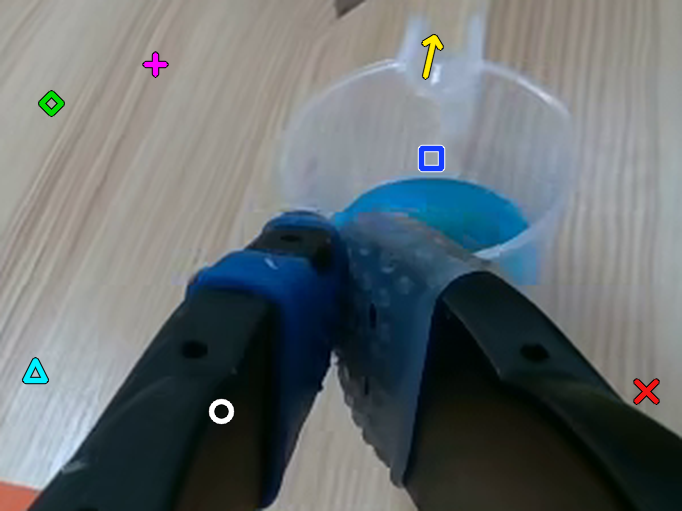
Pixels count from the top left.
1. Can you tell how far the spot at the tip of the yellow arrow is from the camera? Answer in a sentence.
The depth at the spot at the tip of the yellow arrow is 459 millimetres.
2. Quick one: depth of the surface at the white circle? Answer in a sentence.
The camera sees the surface at the white circle at a depth of 69 millimetres.
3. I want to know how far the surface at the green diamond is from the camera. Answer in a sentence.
The estimated depth of the surface at the green diamond from the camera is 455 millimetres.
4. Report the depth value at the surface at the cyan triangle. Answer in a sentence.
The range from the camera to the surface at the cyan triangle is 349 millimetres.
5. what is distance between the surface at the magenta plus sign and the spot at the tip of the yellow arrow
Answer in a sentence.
The 3D distance between the surface at the magenta plus sign and the spot at the tip of the yellow arrow comes to 145 millimetres.
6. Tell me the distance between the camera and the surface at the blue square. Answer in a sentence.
The surface at the blue square has a depth from the camera of 336 millimetres.
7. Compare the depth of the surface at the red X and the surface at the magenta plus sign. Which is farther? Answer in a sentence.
Seen from the camera, of the surface at the red X and the surface at the magenta plus sign the further one is the surface at the magenta plus sign.
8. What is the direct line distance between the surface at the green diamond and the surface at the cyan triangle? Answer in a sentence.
The 3D distance between the surface at the green diamond and the surface at the cyan triangle comes to 167 millimetres.
